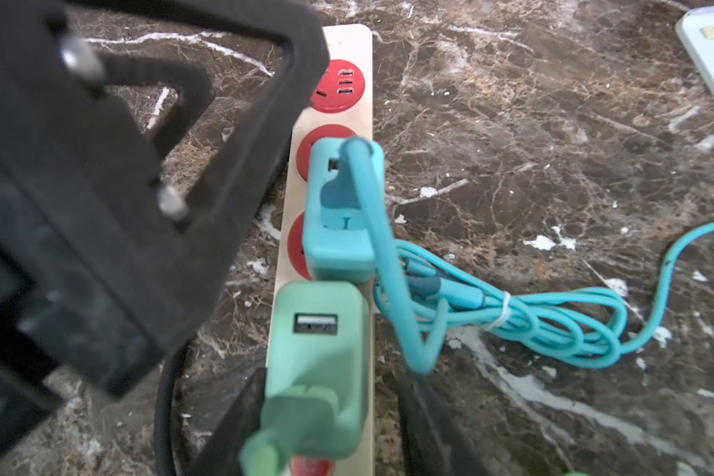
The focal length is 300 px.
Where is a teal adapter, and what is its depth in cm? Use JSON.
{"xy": [336, 240], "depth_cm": 9.1}
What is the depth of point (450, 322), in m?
0.12
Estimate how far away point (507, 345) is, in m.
0.14
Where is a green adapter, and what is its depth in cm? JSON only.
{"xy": [318, 368], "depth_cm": 7.8}
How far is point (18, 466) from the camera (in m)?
0.15
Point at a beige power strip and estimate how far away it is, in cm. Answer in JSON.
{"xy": [348, 39], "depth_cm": 19.2}
